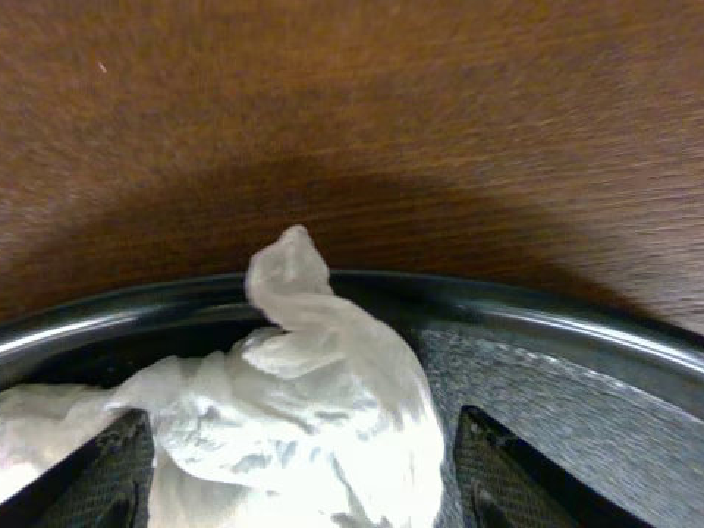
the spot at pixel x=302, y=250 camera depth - 9.0 centimeters.
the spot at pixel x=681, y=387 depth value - 10.7 centimeters.
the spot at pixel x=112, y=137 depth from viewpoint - 10.1 centimeters.
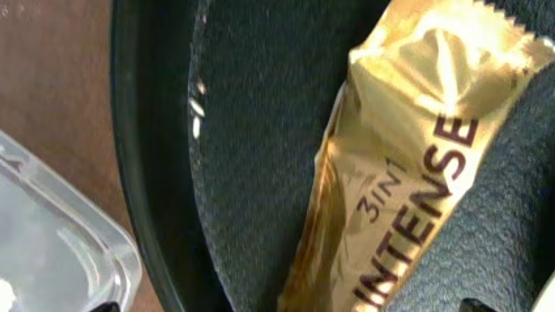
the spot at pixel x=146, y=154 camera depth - 14.2 centimeters.
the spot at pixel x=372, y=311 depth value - 10.4 centimeters.
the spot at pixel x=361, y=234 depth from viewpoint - 10.6 centimeters.
